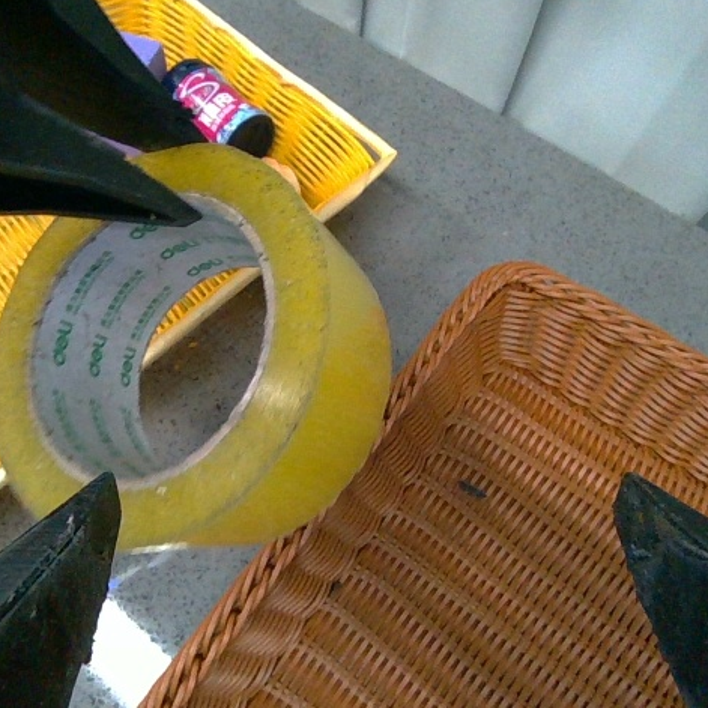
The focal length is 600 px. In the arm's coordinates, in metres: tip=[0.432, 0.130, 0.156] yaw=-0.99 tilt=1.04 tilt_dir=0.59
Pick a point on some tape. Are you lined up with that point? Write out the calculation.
Tape: at (98, 286)
Where the gripper would land, going straight down: (322, 623)
Gap right in the image ≈ -0.074 m
Gap up in the image ≈ 0.080 m
Image right, in the arm's axes = (cos(yaw), sin(yaw)) = (cos(-0.99), sin(-0.99)) = (0.549, -0.836)
Image up, in the arm's axes = (-sin(yaw), cos(yaw)) = (0.836, 0.549)
Move = gap right × image right + gap up × image up = -0.074 × (0.549, -0.836) + 0.080 × (0.836, 0.549) = (0.026, 0.106) m
New position = tip + move = (0.432, 0.130) + (0.026, 0.106) = (0.458, 0.236) m
Length of the move = √(0.026² + 0.106²) = 0.109 m
Lined up (within 0.02 m)? 0.109 ≥ 0.02, so no
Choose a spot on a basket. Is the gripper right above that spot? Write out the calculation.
Basket: at (462, 579)
Where the gripper would land, going straight down: (322, 623)
Gap right in the image ≈ 0.073 m
Gap up in the image ≈ 0.022 m
Image right, in the arm's axes = (cos(yaw), sin(yaw)) = (cos(-0.99), sin(-0.99)) = (0.549, -0.836)
Image up, in the arm's axes = (-sin(yaw), cos(yaw)) = (0.836, 0.549)
Move = gap right × image right + gap up × image up = 0.073 × (0.549, -0.836) + 0.022 × (0.836, 0.549) = (0.058, -0.049) m
New position = tip + move = (0.432, 0.130) + (0.058, -0.049) = (0.490, 0.081) m
Length of the move = √(0.058² + (-0.049)²) = 0.076 m
Lined up (within 0.02 m)? 0.076 ≥ 0.02, so no
